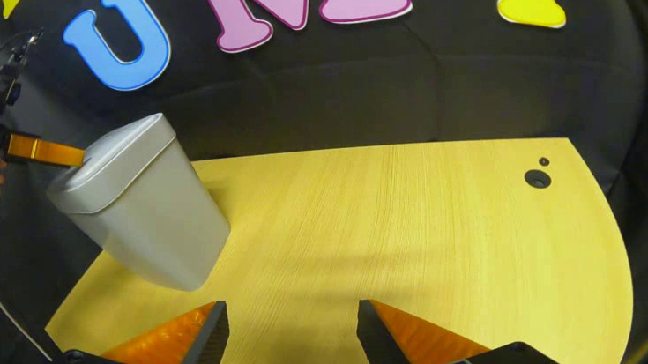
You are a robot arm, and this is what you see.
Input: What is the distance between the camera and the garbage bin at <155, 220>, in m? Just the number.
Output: 0.376
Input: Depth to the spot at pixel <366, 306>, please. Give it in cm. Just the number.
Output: 13.7
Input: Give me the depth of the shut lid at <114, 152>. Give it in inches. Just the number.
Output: 12.4
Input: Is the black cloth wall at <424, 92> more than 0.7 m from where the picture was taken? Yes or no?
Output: no
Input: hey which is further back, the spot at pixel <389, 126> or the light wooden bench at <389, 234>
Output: spot at pixel <389, 126>
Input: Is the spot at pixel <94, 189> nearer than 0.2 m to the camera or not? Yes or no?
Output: no
